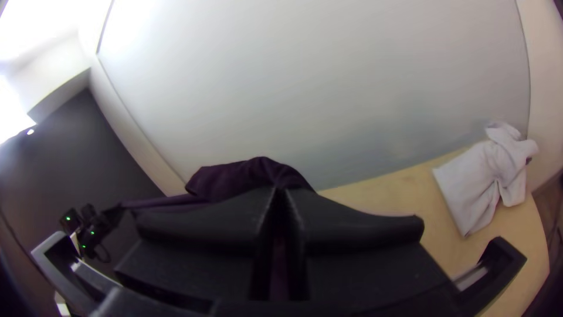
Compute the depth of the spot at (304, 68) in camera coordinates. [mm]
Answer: 557
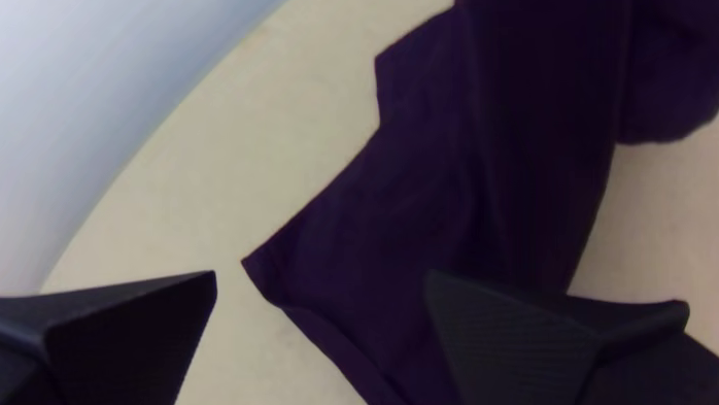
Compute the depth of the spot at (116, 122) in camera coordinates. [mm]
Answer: 446
